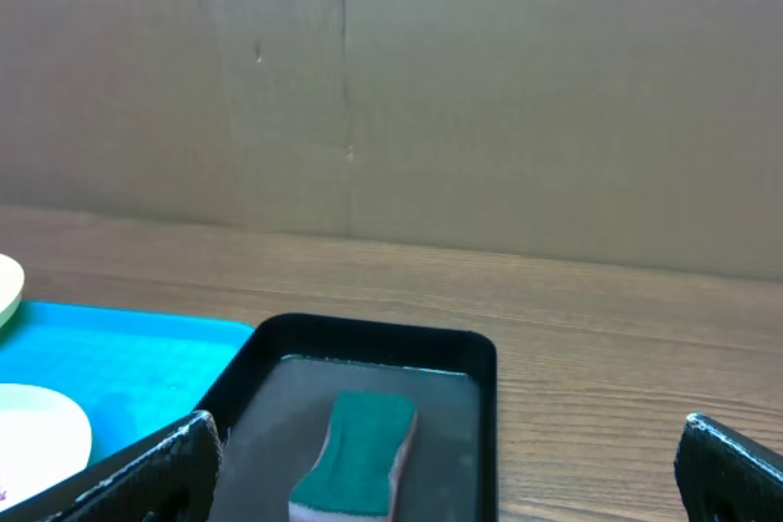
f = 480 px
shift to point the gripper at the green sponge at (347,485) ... Left: 5.4 cm, down: 14.6 cm
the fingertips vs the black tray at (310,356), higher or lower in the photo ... Lower
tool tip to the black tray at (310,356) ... 32.7 cm
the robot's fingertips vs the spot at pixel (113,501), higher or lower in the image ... Higher
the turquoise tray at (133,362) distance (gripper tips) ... 38.3 cm
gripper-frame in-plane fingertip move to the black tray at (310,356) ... Left: 11.5 cm, down: 16.5 cm
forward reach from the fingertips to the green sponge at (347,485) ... 11.3 cm
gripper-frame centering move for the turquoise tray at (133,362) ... Left: 25.2 cm, down: 15.9 cm
